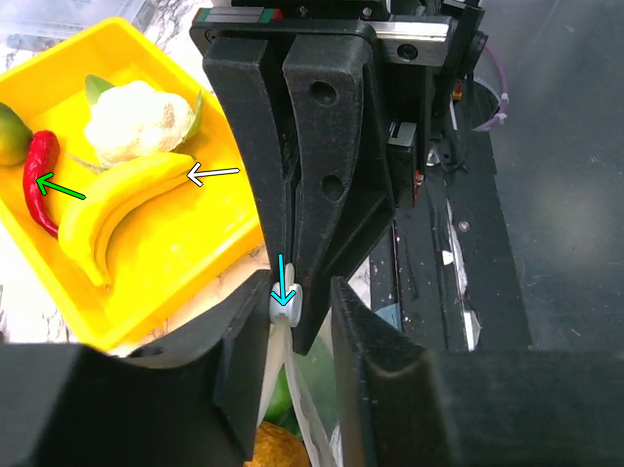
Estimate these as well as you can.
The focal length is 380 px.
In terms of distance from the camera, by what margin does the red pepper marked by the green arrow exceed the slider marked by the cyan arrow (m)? 0.283 meters
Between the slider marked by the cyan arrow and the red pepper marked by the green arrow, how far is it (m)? 0.419 meters
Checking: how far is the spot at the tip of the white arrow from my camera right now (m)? 0.434 meters
